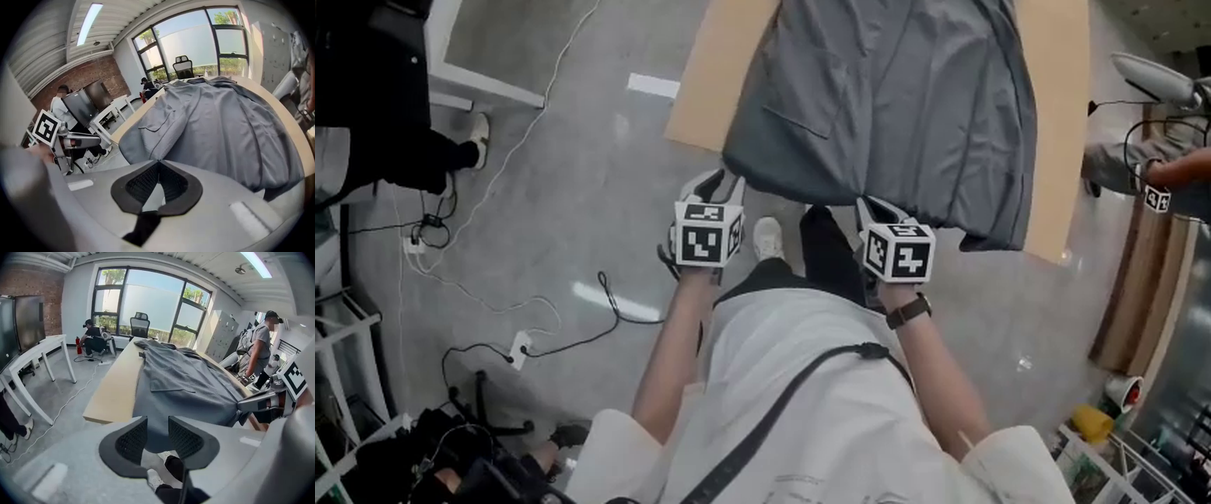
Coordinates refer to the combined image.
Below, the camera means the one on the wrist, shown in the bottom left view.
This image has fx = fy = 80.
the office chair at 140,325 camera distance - 1.77 meters.
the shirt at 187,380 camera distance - 0.36 meters.
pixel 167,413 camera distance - 0.22 meters.
